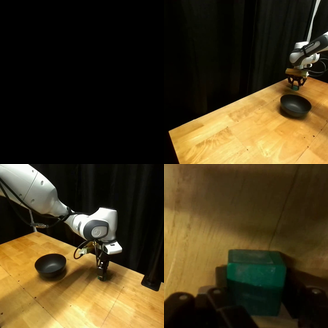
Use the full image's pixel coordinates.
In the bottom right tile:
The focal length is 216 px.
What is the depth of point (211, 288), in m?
0.128
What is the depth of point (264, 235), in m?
0.158
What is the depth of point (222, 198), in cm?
15.1
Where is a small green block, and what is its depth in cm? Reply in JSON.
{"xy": [256, 282], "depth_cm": 14.1}
